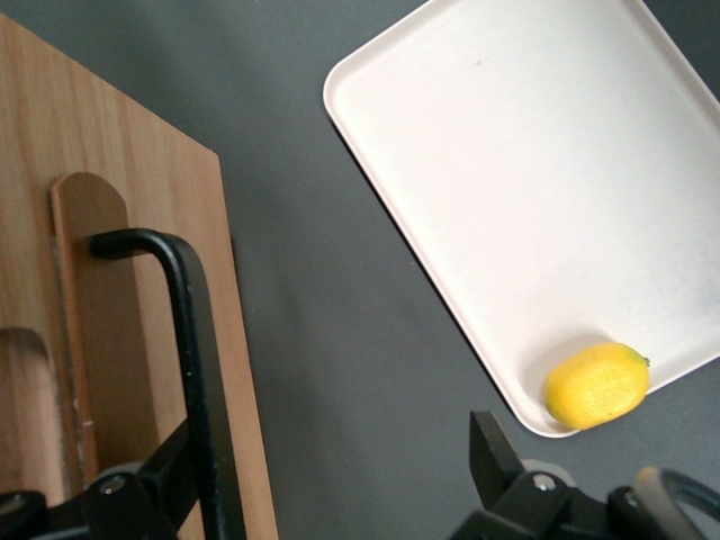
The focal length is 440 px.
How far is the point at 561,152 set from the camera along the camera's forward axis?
373mm

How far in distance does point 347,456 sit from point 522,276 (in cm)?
22.7

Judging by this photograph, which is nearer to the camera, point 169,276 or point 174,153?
point 169,276

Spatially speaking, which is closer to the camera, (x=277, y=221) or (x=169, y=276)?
(x=169, y=276)

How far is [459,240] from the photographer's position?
0.385 meters

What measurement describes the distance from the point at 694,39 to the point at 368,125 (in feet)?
0.919

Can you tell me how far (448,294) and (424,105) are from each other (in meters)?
0.172

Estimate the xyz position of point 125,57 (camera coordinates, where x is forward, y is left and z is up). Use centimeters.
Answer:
(44.3, 24.8, 22.0)

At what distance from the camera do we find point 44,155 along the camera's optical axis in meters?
0.152

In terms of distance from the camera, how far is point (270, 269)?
0.415 meters

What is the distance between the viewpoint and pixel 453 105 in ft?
1.272

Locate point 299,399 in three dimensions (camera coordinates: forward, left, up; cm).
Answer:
(40.7, 6.2, -12.2)

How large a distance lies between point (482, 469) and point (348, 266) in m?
0.289

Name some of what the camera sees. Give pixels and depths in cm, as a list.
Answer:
- handle bar (197,372): 12.6 cm

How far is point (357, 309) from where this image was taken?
0.400 meters

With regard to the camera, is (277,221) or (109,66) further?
(109,66)

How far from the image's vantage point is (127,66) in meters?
0.443

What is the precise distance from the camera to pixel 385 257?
15.61 inches
